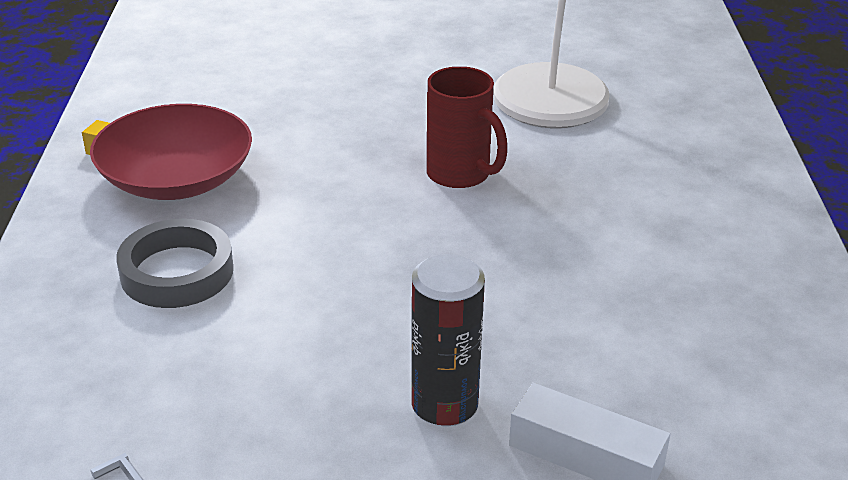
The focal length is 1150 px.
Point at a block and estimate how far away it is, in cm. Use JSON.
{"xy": [586, 437], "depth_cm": 84.3}
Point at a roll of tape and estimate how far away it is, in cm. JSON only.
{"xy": [180, 285], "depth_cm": 99.8}
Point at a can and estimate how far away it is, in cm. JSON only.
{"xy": [446, 339], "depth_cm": 83.9}
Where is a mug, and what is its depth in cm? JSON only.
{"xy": [462, 127], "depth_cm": 112.4}
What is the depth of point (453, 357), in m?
0.85
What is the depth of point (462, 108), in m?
1.11
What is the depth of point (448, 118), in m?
1.12
